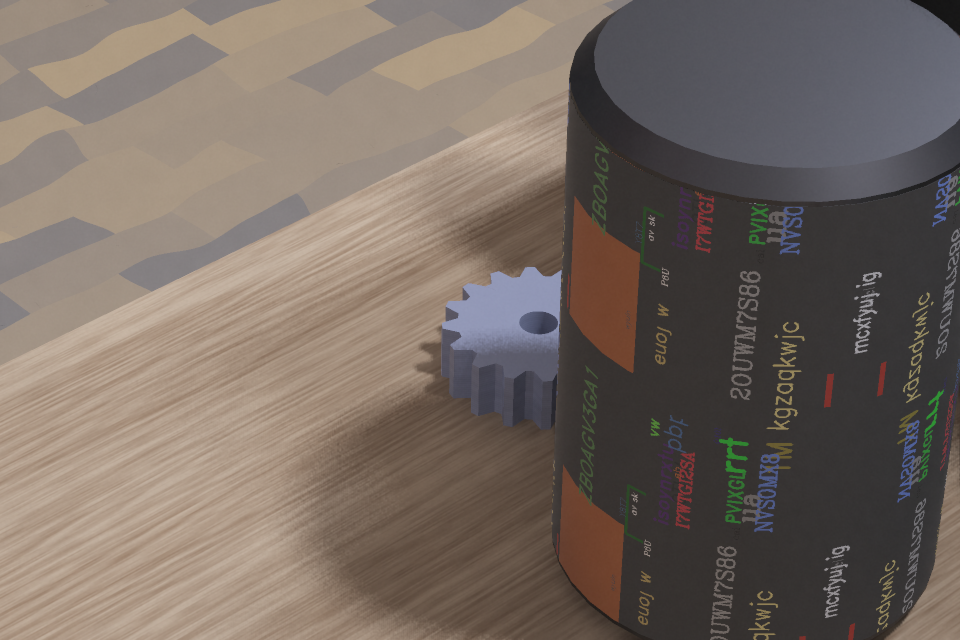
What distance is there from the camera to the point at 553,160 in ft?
2.299

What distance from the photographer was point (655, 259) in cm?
51.4

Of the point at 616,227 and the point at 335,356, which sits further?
the point at 335,356

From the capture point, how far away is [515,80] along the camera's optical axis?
222.3 cm

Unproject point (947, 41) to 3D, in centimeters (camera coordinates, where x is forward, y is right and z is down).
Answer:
(53.2, 8.2, -4.9)

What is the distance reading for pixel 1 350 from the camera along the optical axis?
1.946 m

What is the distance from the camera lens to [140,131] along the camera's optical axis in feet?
7.082

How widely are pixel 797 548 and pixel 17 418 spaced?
17.1 centimetres

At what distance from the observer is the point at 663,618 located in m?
0.557

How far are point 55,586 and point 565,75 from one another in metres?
1.674

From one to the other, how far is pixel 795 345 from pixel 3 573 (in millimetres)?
165

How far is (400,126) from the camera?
2.170 m

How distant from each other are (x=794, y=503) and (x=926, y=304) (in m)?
0.043

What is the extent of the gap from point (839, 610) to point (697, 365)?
0.205 feet

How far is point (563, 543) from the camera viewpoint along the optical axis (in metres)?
0.574

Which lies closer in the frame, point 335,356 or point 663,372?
point 663,372

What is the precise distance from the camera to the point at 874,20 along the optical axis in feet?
1.764

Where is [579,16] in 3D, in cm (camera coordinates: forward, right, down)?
(229.9, 7.5, -22.9)

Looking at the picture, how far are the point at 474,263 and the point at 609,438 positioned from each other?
13.0 centimetres

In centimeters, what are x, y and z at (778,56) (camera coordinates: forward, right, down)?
(52.7, 5.2, -4.6)
